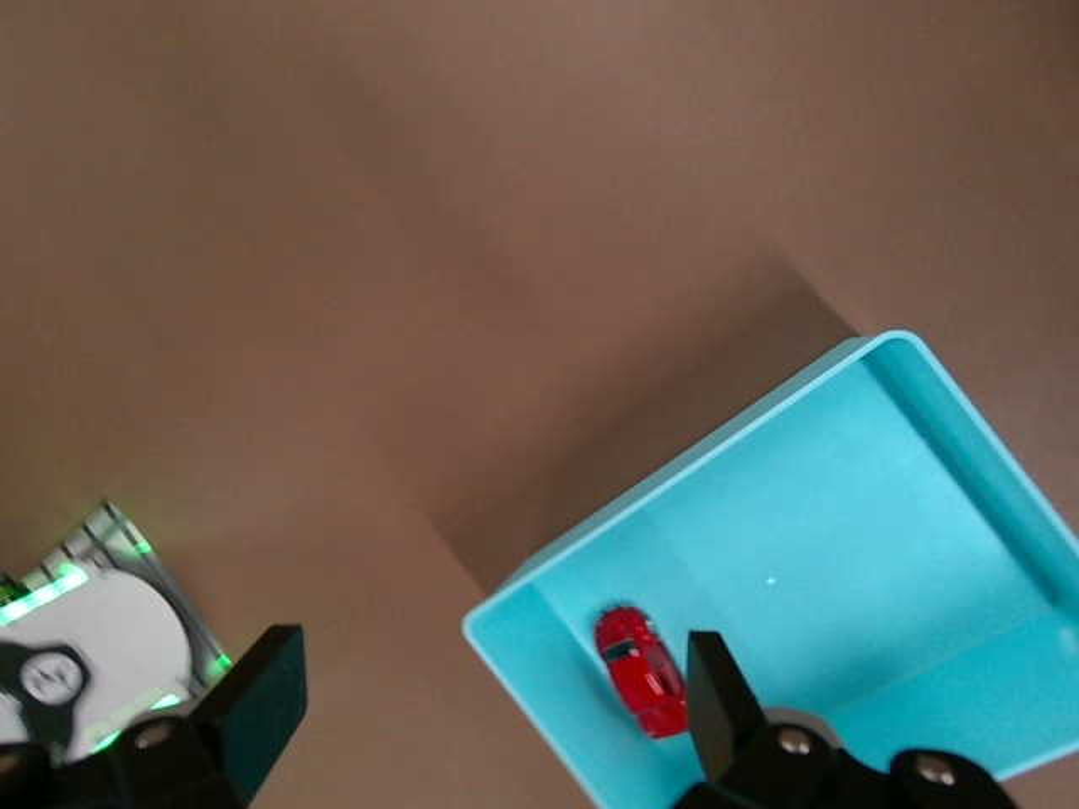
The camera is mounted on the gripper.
For the toy, the width is 4.6 centimetres.
The longest visible dimension of the toy is 9.8 centimetres.
The distance from the camera to the box is 45.5 centimetres.
